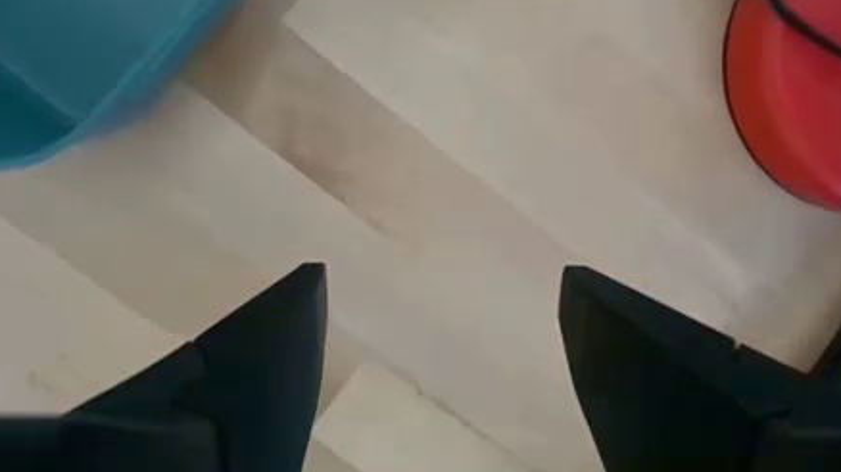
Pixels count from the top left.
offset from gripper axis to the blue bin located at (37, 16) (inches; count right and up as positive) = (-6.4, +1.2)
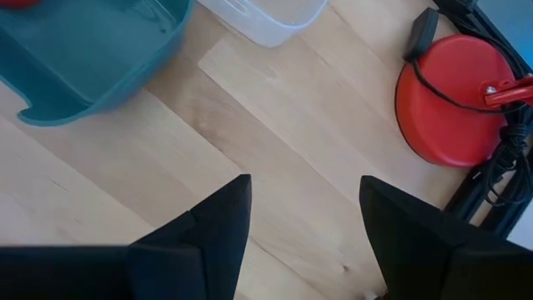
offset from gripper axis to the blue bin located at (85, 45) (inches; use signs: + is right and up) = (-7.2, +1.7)
